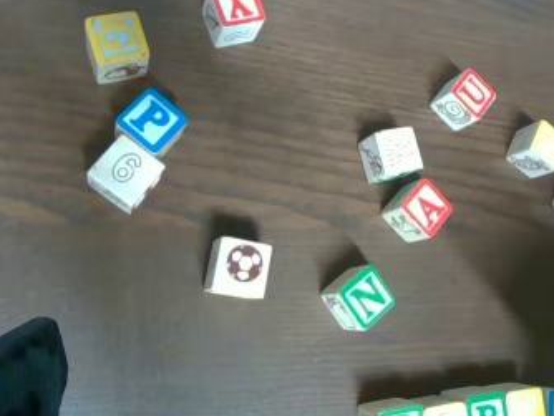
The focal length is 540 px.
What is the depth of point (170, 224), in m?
0.325
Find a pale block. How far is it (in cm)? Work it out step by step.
Location: (241, 257)
Opposite edges: (210, 263), (267, 272)
Size in pixels = sqrt((267 - 210)^2 + (272 - 263)^2) = 58 px
Actual size: about 3.3 cm
Distance = focal length * actual size / size in pixels = 540 * 3.3 / 58 = 30.7 cm
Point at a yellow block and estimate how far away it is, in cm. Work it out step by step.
Location: (115, 37)
Opposite edges: (89, 42), (143, 34)
Size in pixels = sqrt((143 - 89)^2 + (42 - 34)^2) = 55 px
Actual size: about 3.0 cm
Distance = focal length * actual size / size in pixels = 540 * 3.0 / 55 = 29.5 cm
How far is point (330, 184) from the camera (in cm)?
37.1
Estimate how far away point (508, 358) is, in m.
0.385
